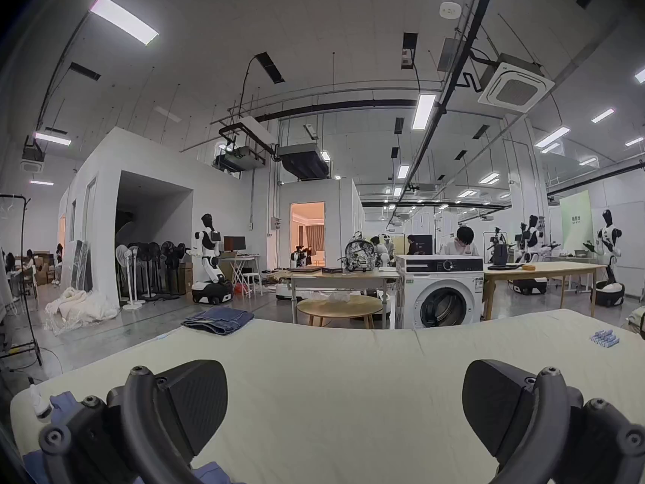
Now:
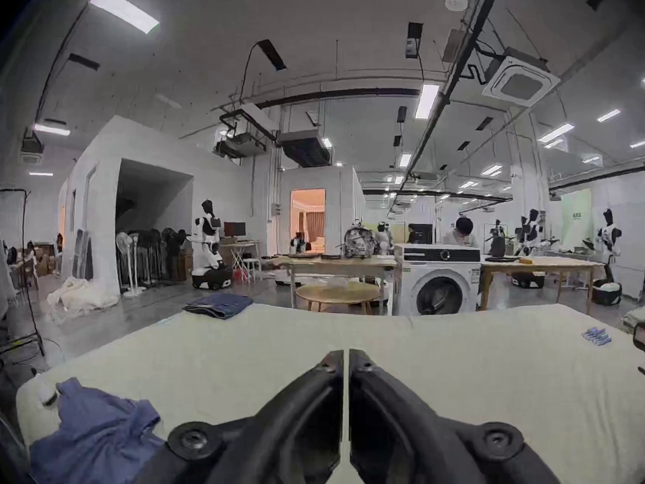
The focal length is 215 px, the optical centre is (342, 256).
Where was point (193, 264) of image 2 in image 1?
[193, 278]
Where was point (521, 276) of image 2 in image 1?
[523, 283]
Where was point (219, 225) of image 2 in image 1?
[218, 239]
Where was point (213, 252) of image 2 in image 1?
[213, 266]
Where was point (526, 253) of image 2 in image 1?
[527, 260]
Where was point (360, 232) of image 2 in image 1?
[361, 244]
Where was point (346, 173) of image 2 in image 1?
[345, 185]
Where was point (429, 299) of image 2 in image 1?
[432, 311]
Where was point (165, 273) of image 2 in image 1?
[165, 287]
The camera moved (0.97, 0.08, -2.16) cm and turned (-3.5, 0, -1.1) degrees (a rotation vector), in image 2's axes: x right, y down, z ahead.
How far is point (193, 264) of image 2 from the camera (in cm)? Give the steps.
In image 1: (193, 278)
Lens distortion: too large to triangulate
Estimated depth ≈ 413.9 cm
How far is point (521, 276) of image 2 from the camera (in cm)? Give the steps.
In image 1: (523, 283)
Lens distortion: too large to triangulate
Estimated depth ≈ 327.7 cm
